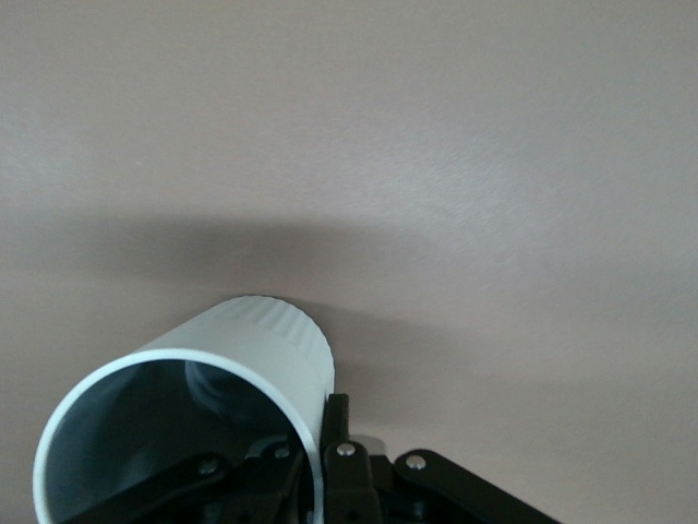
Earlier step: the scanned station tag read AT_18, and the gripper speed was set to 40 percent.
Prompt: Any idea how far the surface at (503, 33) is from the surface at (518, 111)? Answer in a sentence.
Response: distance from the surface at (503, 33) to the surface at (518, 111) is roughly 3.5 centimeters

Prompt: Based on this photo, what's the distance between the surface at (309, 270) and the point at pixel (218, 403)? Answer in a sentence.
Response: Between the surface at (309, 270) and the point at pixel (218, 403), the distance is 7.5 centimeters.

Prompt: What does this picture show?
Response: A black gripper is holding a hollow white cylinder with a ribbed far end, in front of a plain greyish-beige surface.

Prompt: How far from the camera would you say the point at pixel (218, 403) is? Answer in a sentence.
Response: The point at pixel (218, 403) appears at a camera distance of 19.6 centimeters.

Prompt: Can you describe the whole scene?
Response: A white, hollow, round object with its open end towards the camera sits at the lower left, with black gripper fingers around its wall. The fingers have shiny metal screws. Behind them is a plain greyish-beige surface with soft shadows and a faint sheen.

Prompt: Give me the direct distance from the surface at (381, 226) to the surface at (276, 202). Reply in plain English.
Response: Straight-line distance, the surface at (381, 226) to the surface at (276, 202): 5.0 centimeters.

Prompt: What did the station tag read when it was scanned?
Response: AT_18

